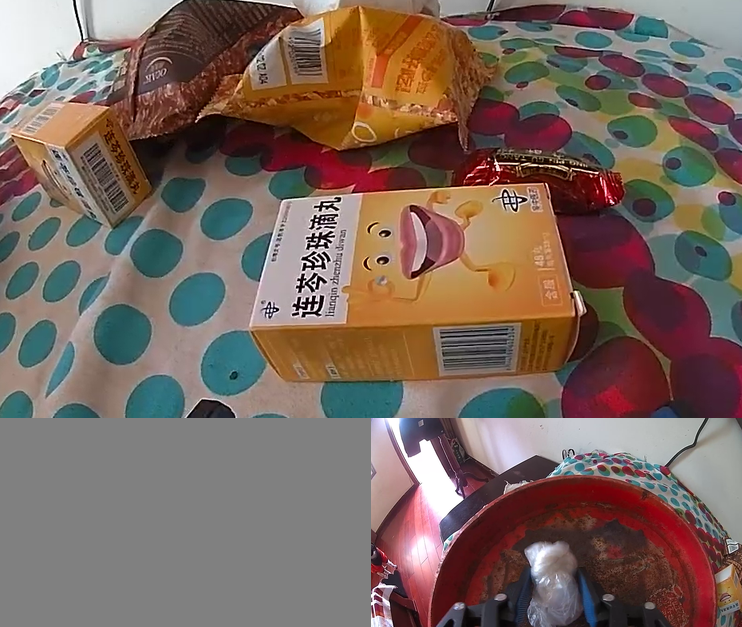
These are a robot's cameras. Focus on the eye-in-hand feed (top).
> Is the breadth of the large yellow medicine box at pixel x=413, y=287 smaller than 20 mm?
no
> What's the depth of the small yellow box at pixel x=82, y=164 in this frame? No need to be exact. Answer in a sentence.
Seen from the camera, the small yellow box at pixel x=82, y=164 lies at a depth of 170 mm.
> Range to the large yellow medicine box at pixel x=413, y=287? No need to be exact. Answer in a sentence.
In this image, the depth of the large yellow medicine box at pixel x=413, y=287 is roughly 124 mm.
> Tell me the actual length of the large yellow medicine box at pixel x=413, y=287. No need to be exact. Answer in a sentence.
The longest visible dimension of the large yellow medicine box at pixel x=413, y=287 is 83 mm.
> What is the distance between the camera and the yellow snack bag at pixel x=365, y=72? No need to be exact. Answer in a sentence.
The picture puts the yellow snack bag at pixel x=365, y=72 at a depth of 198 mm.
